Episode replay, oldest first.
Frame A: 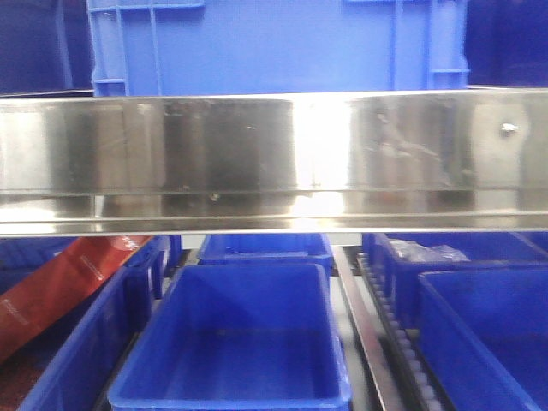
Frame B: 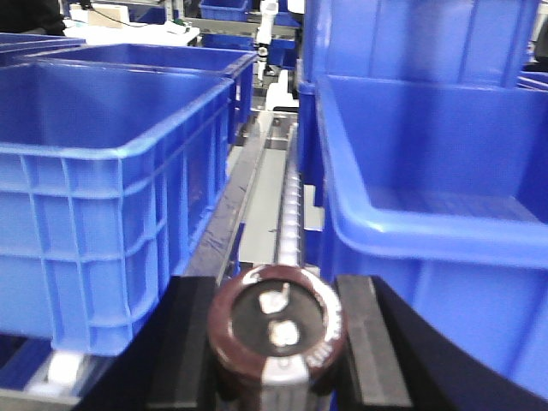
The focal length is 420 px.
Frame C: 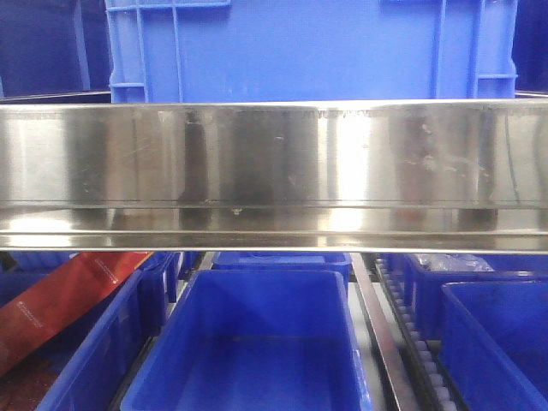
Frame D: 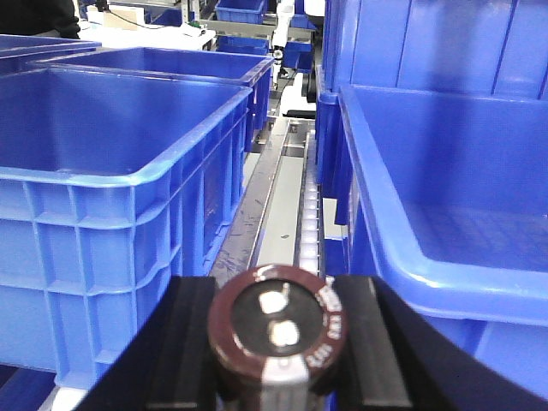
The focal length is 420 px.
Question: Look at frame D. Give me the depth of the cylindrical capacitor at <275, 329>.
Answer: About 8.2 cm.

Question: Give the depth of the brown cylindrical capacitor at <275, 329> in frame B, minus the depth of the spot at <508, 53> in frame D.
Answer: -46.9 cm.

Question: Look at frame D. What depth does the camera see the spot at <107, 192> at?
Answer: About 23.9 cm.

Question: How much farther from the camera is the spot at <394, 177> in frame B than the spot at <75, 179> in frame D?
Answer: 42.6 cm.

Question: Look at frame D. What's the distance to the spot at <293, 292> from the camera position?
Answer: About 8.9 cm.

